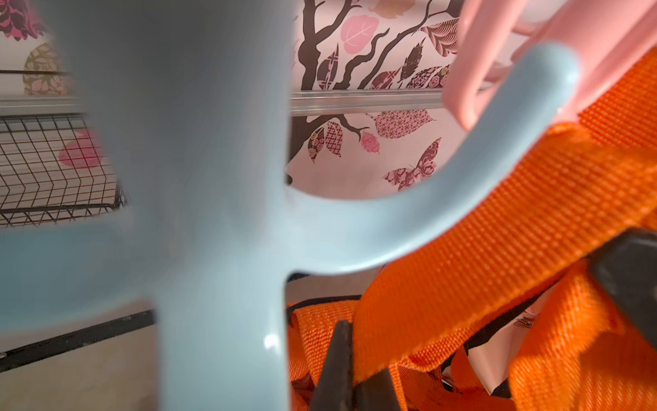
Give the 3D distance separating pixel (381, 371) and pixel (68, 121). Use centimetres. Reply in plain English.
About 44.0 centimeters apart.
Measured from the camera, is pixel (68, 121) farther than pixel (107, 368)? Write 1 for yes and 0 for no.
0
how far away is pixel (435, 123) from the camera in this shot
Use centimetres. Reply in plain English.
Close to 64.3 centimeters.
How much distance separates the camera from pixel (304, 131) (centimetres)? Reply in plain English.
It's 51.3 centimeters away.
